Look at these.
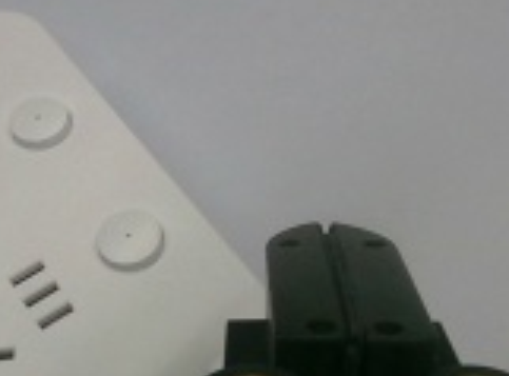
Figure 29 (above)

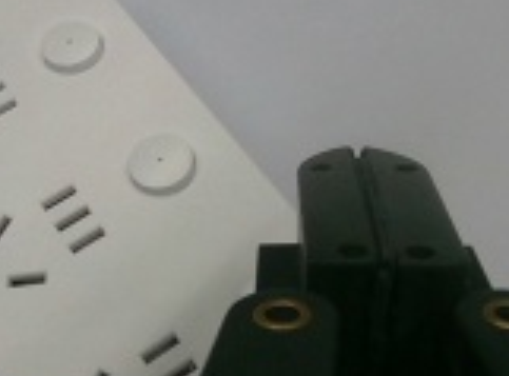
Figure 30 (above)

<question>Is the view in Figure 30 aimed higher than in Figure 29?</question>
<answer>no</answer>
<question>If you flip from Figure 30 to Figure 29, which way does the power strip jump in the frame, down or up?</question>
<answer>down</answer>
